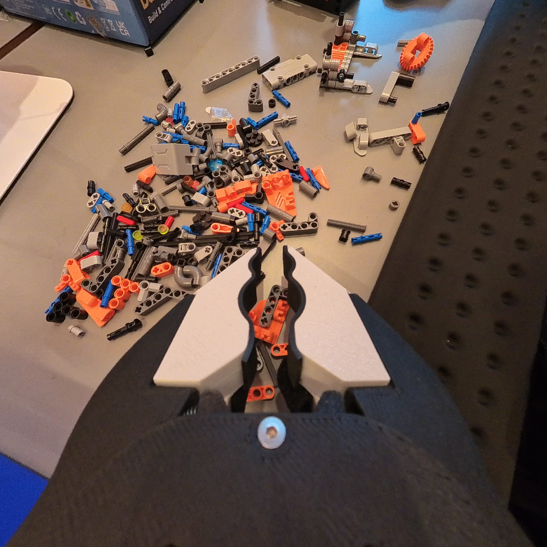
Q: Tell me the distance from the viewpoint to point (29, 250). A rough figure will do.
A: Somewhere near 20 centimeters.
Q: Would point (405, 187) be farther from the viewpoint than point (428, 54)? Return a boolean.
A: False
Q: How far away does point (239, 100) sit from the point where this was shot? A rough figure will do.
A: 24 centimeters, roughly.
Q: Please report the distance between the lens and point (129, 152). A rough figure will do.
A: It's roughly 23 centimeters from the lens.
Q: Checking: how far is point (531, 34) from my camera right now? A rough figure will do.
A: It's 22 centimeters away.
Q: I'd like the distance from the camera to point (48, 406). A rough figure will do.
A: It's roughly 16 centimeters from the lens.
